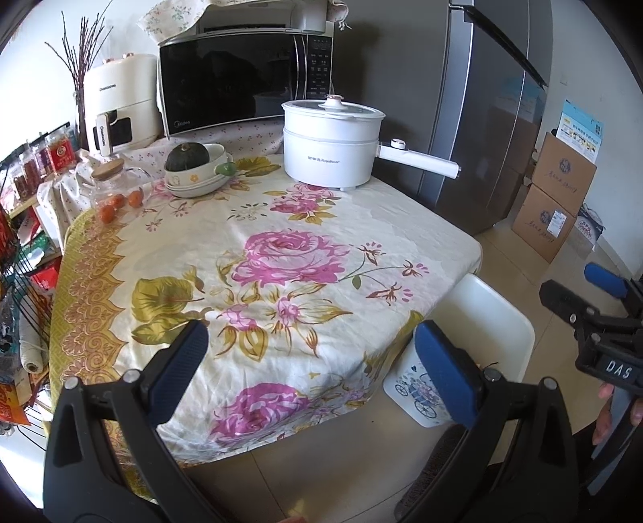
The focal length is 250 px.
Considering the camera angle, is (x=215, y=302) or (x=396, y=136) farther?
(x=396, y=136)

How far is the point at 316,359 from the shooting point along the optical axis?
0.254 metres

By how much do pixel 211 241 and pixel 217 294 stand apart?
11.7 centimetres

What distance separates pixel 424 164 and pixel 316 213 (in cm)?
28.3

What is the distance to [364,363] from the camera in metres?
0.261

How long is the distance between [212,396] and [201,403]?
0.015 metres

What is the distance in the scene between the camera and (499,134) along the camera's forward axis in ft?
1.796

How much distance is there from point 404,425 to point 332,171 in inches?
23.12

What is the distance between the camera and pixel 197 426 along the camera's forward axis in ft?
0.624

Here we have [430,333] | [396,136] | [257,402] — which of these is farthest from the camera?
[396,136]

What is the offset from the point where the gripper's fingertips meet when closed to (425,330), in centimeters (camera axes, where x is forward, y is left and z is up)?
(-3.1, -5.3, 0.0)

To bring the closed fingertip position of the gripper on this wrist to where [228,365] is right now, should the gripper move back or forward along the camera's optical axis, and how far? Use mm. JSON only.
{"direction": "forward", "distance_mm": 112}

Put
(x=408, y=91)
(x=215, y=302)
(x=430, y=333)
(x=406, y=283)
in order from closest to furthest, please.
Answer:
1. (x=430, y=333)
2. (x=215, y=302)
3. (x=406, y=283)
4. (x=408, y=91)

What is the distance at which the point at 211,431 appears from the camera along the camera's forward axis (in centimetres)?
19.7

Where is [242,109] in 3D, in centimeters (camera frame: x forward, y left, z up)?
(53.6, 17.5, 36.7)

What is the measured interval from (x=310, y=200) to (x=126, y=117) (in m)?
0.556

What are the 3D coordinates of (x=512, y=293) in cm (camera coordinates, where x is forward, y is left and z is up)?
(70.9, -78.2, -15.6)

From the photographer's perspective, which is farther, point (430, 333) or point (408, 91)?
point (408, 91)

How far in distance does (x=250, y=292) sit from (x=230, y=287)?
31 mm

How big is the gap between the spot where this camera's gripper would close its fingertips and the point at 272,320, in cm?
17.1

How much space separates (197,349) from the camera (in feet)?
0.314

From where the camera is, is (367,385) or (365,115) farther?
(365,115)

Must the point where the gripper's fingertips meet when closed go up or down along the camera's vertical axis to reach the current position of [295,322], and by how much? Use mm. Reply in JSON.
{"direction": "down", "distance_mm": 47}

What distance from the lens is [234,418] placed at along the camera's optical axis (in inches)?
8.29

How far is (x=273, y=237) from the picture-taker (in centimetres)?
40.4

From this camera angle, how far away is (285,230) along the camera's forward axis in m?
0.421

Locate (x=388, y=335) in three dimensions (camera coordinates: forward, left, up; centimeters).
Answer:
(27.2, -9.3, -9.7)
